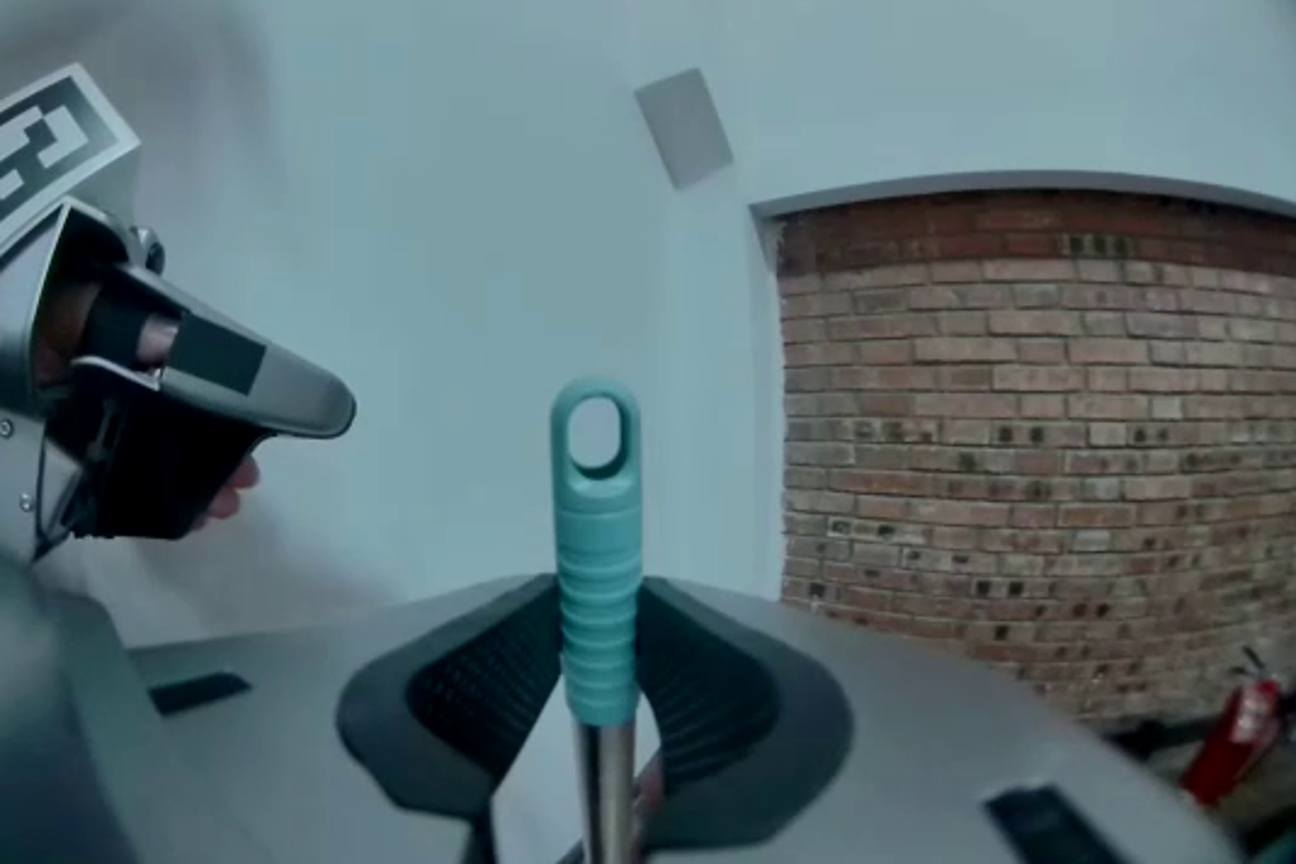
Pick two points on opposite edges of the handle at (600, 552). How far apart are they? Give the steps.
True span ≈ 2.3 cm
Endpoints: (556, 554), (641, 552)
Span in pixels = √((641 - 556)² + (554 - 552)²) = 85 px
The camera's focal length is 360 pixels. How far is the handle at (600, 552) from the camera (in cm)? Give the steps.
Distance from the camera = focal length × true span / span in pixels = 360 × 2.3 / 85 = 9.7 cm
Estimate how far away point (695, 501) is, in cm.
77.0
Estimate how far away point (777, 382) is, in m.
0.827
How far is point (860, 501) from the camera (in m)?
0.729
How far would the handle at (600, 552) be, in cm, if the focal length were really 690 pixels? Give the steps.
Distance from the camera = focal length × true span / span in pixels = 690 × 2.3 / 85 = 18.7 cm
